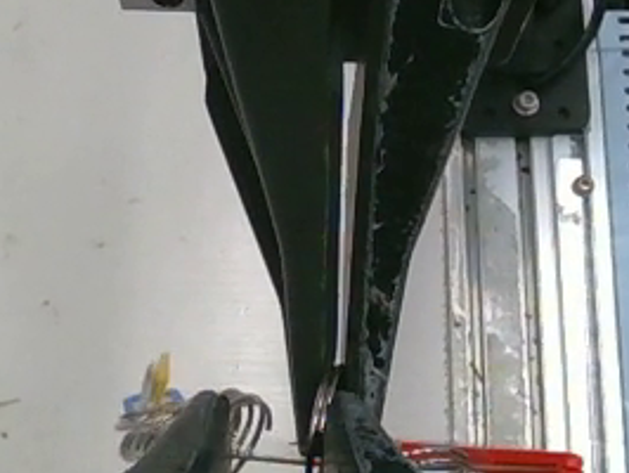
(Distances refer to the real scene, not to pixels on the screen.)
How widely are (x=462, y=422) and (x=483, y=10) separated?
37.3 centimetres

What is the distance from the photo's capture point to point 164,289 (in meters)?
0.49

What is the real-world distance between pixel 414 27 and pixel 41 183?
41.6cm

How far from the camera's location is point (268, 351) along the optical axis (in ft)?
1.59

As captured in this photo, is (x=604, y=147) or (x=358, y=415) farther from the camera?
(x=604, y=147)

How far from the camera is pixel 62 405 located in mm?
478

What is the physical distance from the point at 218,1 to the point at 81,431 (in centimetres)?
39.0

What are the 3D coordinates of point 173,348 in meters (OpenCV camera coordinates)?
(-0.074, 0.060, 0.485)

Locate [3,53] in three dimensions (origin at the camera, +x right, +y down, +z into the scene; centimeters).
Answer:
(-17.8, -10.4, 53.0)

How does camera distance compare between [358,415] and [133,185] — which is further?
[133,185]

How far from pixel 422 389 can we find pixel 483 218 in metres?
0.10

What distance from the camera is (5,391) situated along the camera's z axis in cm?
48.0

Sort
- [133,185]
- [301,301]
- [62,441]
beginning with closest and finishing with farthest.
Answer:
[301,301], [62,441], [133,185]

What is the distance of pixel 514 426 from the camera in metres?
0.47

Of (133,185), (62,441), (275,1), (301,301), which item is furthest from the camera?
(133,185)

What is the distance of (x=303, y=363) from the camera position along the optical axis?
150 mm

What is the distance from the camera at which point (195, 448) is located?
0.377ft

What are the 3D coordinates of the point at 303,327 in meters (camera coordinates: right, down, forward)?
(-0.002, 0.015, 0.147)

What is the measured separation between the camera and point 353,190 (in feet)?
0.46

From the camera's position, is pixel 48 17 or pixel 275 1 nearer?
pixel 275 1

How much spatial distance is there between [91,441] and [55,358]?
48mm

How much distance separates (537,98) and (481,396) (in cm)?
16.4

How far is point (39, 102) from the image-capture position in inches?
20.55
